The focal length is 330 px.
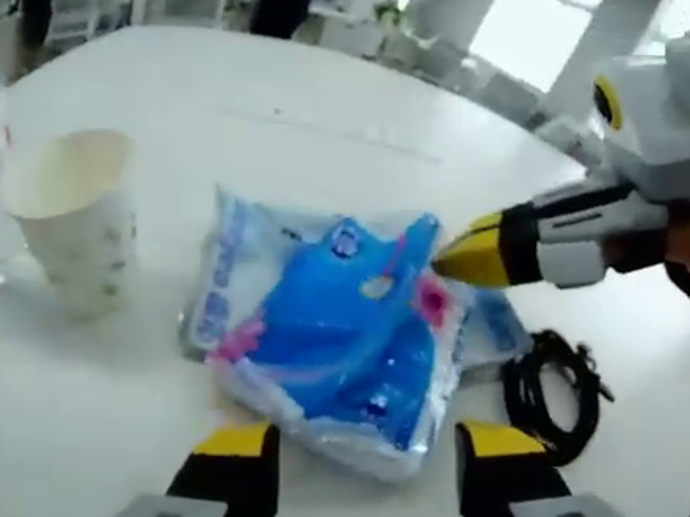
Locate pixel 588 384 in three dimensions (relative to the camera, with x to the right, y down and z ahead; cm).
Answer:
(20.3, 10.2, 20.8)

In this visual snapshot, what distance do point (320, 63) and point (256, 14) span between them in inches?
80.60

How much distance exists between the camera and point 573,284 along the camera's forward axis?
0.415 ft

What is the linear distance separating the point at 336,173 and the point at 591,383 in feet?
0.995

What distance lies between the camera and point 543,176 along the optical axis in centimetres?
64.0

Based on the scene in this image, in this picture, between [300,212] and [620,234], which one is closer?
[620,234]

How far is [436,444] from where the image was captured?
0.157m

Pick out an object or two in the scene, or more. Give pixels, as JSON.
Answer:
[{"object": "coiled black cable", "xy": [555, 387]}]

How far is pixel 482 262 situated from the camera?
159 millimetres

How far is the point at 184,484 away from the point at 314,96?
506 mm

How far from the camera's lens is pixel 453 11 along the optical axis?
376.6 cm

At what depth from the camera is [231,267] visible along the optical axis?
0.583 feet

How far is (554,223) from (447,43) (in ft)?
9.910

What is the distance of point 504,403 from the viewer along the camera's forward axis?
18.8 centimetres

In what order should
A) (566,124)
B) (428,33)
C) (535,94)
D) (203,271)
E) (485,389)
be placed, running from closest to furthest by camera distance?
(203,271)
(485,389)
(566,124)
(535,94)
(428,33)

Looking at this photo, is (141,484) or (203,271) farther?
(203,271)

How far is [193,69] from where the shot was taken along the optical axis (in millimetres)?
434

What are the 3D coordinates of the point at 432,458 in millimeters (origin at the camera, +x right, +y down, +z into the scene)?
(45, 106, 150)
